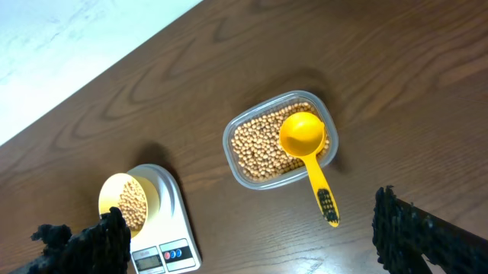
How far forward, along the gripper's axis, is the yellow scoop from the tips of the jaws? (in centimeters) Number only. 26.1
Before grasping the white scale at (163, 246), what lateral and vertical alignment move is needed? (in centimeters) left by 15.2, then down by 32.1
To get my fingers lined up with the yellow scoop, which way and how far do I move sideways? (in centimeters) right by 8.7
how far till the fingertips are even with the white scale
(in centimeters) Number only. 27.0
